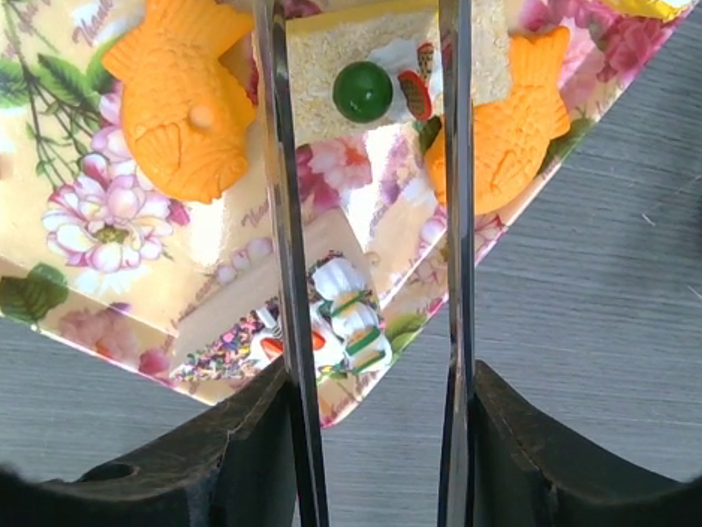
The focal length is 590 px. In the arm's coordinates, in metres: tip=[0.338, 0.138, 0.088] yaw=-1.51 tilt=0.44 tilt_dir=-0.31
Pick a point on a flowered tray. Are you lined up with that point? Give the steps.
Flowered tray: pixel (77, 252)
Going straight down, the gripper lands at: (365, 308)
Offset right in the picture ≈ -0.092 m
Offset up in the picture ≈ 0.010 m
Picture right, in the arm's axes = (cos(yaw), sin(yaw)) = (cos(-1.51), sin(-1.51)) = (0.061, -0.998)
Picture up, in the arm's axes = (-sin(yaw), cos(yaw)) = (0.998, 0.061)
Move = offset right * picture right + offset up * picture up = -0.092 * (0.061, -0.998) + 0.010 * (0.998, 0.061) = (0.004, 0.092) m
Target = tip + move = (0.338, 0.138) + (0.004, 0.092) = (0.342, 0.230) m
Length of the move = sqrt(0.004^2 + 0.092^2) = 0.092 m
Lined up (within 0.02 m)? 0.092 >= 0.02, so no
